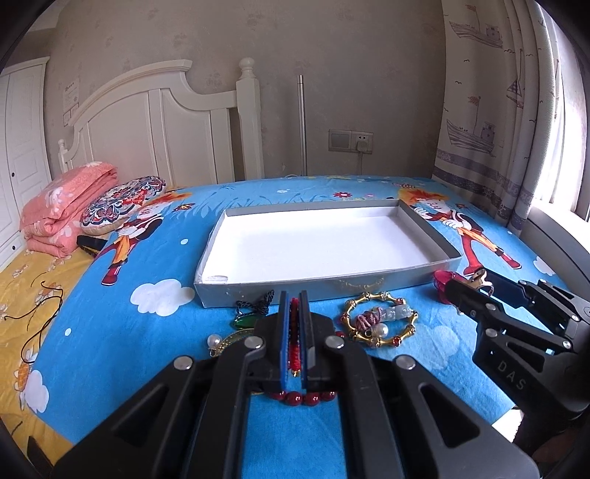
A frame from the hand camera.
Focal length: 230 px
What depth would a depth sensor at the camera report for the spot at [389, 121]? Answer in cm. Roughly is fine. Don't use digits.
seventy-five centimetres
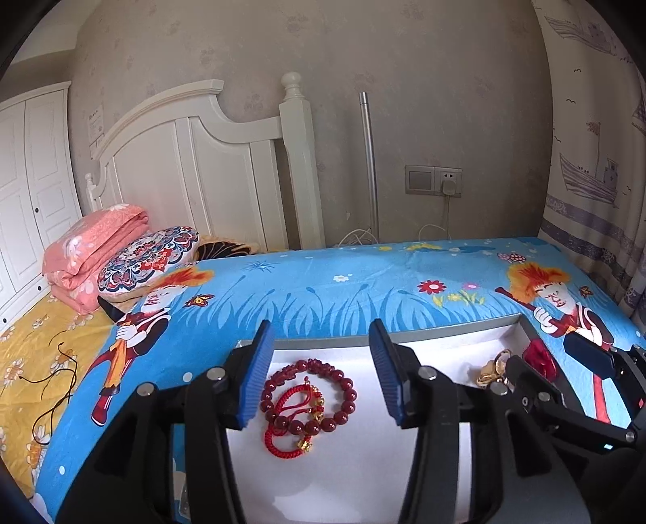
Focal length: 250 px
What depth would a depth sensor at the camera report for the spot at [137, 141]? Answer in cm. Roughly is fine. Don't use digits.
seventy-eight centimetres
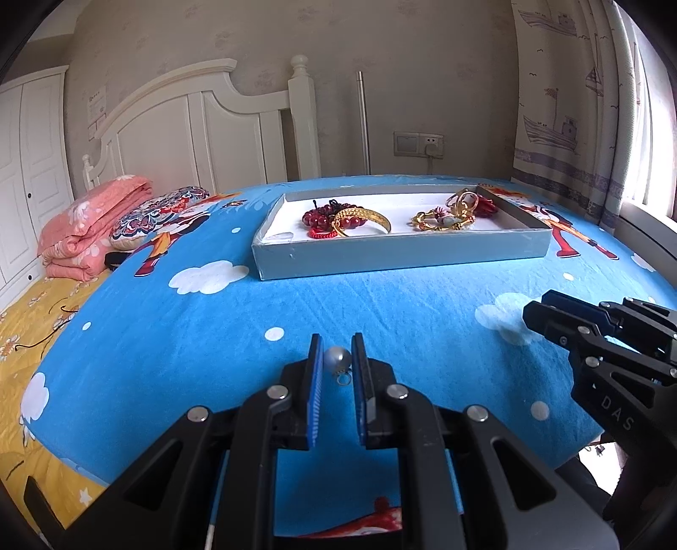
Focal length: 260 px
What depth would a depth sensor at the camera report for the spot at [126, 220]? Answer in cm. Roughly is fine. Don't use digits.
fifty-eight centimetres
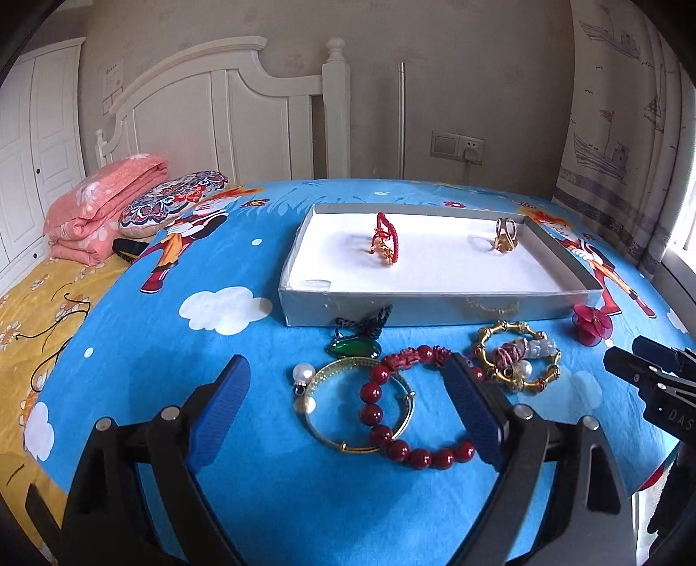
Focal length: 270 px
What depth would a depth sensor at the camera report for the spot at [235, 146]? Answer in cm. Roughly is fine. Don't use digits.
eighty-four centimetres
